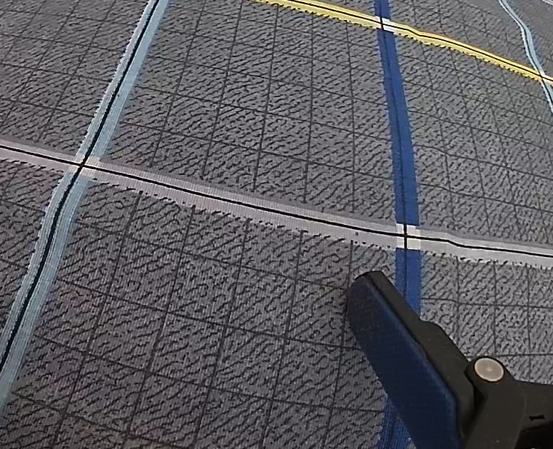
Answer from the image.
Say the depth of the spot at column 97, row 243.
11.6 centimeters
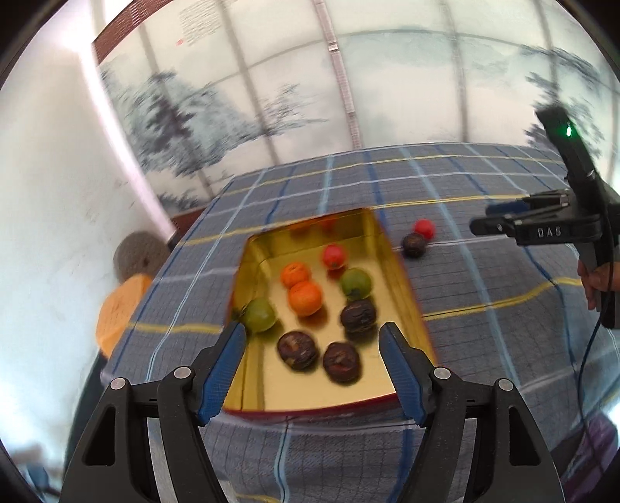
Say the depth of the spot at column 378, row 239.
29.3 centimeters
